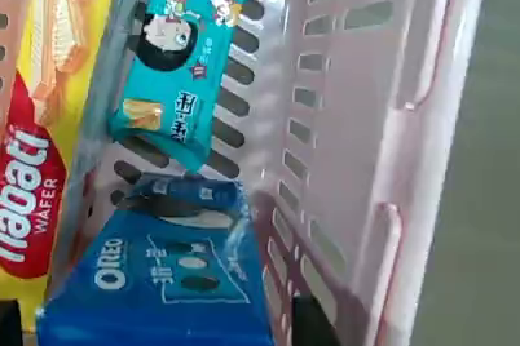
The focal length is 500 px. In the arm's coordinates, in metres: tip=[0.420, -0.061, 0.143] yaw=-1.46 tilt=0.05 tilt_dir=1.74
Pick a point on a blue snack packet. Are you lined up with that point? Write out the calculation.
Blue snack packet: pixel (162, 316)
Going straight down, the gripper lands at: (160, 305)
Error right in the image: about 0.003 m
Error up in the image: about 0.011 m, ignoring height (the point only appears below the landing spot because of the viewpoint)
Image right, in the arm's axes = (cos(yaw), sin(yaw)) = (cos(-1.46), sin(-1.46)) = (0.111, -0.994)
Image up, in the arm's axes = (-sin(yaw), cos(yaw)) = (0.994, 0.111)
Move = error right * image right + error up * image up = 0.003 * (0.111, -0.994) + 0.011 * (0.994, 0.111) = (0.011, -0.002) m
Target = tip + move = (0.420, -0.061) + (0.011, -0.002) = (0.431, -0.063) m
Length of the move = sqrt(0.011^2 + (-0.002)^2) = 0.011 m
Lined up (within 0.02 m)? 0.011 < 0.02, so yes
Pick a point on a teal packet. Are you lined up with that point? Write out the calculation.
Teal packet: pixel (189, 36)
Going straight down, the gripper lands at: (160, 305)
Error right in the image: about 0.004 m
Error up in the image: about 0.089 m
Image right, in the arm's axes = (cos(yaw), sin(yaw)) = (cos(-1.46), sin(-1.46)) = (0.111, -0.994)
Image up, in the arm's axes = (-sin(yaw), cos(yaw)) = (0.994, 0.111)
Move = error right * image right + error up * image up = 0.004 * (0.111, -0.994) + 0.089 * (0.994, 0.111) = (0.089, 0.006) m
Target = tip + move = (0.420, -0.061) + (0.089, 0.006) = (0.509, -0.055) m
Length of the move = sqrt(0.089^2 + 0.006^2) = 0.089 m
Lined up (within 0.02 m)? 0.089 >= 0.02, so no
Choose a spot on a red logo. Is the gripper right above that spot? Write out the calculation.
Red logo: pixel (26, 193)
Going straight down, the gripper lands at: (160, 305)
Error right in the image: about -0.058 m
Error up in the image: about 0.025 m
Image right, in the arm's axes = (cos(yaw), sin(yaw)) = (cos(-1.46), sin(-1.46)) = (0.111, -0.994)
Image up, in the arm's axes = (-sin(yaw), cos(yaw)) = (0.994, 0.111)
Move = error right * image right + error up * image up = -0.058 * (0.111, -0.994) + 0.025 * (0.994, 0.111) = (0.018, 0.060) m
Target = tip + move = (0.420, -0.061) + (0.018, 0.060) = (0.438, -0.001) m
Length of the move = sqrt(0.018^2 + 0.060^2) = 0.063 m
Lined up (within 0.02 m)? 0.063 >= 0.02, so no
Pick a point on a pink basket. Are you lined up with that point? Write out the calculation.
Pink basket: pixel (421, 50)
Going straight down, the gripper lands at: (160, 305)
Error right in the image: about 0.072 m
Error up in the image: about 0.078 m
Image right, in the arm's axes = (cos(yaw), sin(yaw)) = (cos(-1.46), sin(-1.46)) = (0.111, -0.994)
Image up, in the arm's axes = (-sin(yaw), cos(yaw)) = (0.994, 0.111)
Move = error right * image right + error up * image up = 0.072 * (0.111, -0.994) + 0.078 * (0.994, 0.111) = (0.086, -0.063) m
Target = tip + move = (0.420, -0.061) + (0.086, -0.063) = (0.506, -0.124) m
Length of the move = sqrt(0.086^2 + (-0.063)^2) = 0.107 m
Lined up (within 0.02 m)? 0.107 >= 0.02, so no
